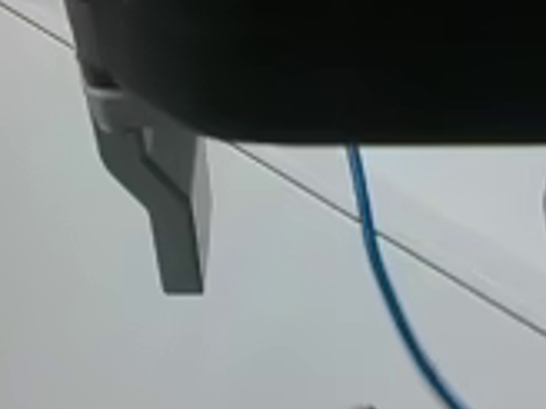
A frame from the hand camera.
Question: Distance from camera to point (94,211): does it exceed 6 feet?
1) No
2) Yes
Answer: 1

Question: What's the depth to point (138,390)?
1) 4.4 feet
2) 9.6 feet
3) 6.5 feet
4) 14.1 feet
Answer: 1

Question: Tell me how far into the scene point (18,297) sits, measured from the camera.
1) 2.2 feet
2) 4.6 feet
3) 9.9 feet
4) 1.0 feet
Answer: 2

